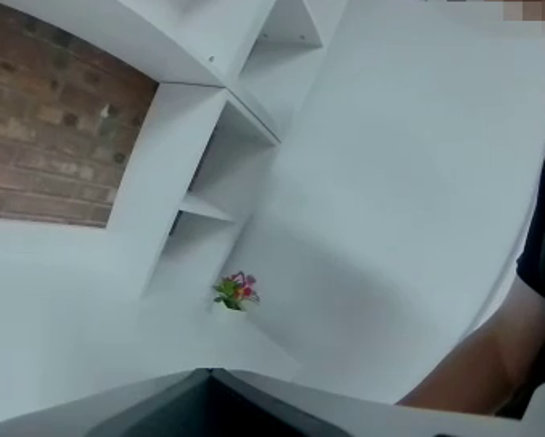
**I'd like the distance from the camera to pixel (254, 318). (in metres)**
0.878 m

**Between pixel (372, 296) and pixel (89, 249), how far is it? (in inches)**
33.5 in

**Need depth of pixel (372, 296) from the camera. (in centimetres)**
75.3 cm

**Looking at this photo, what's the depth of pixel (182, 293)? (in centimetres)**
63.3 cm

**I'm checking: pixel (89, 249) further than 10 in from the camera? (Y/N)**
Y

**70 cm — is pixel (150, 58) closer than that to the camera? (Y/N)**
Y

